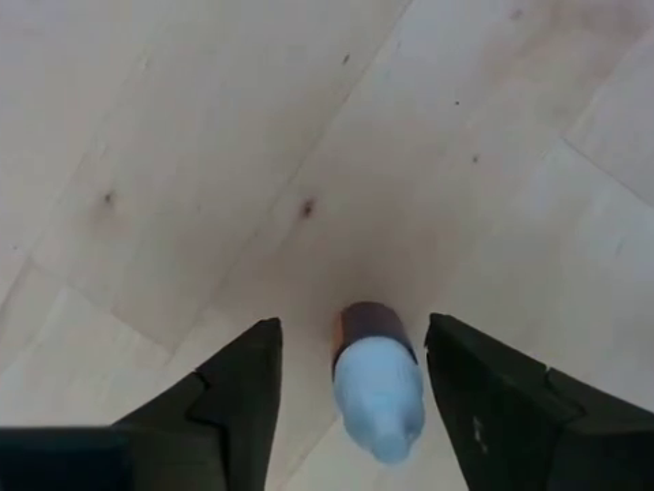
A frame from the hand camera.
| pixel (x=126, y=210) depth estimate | 12 cm |
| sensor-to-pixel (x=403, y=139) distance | 12 cm |
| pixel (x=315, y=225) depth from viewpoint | 12 cm |
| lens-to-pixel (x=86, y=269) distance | 12 cm |
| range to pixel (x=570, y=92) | 11 cm |
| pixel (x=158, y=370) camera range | 13 cm |
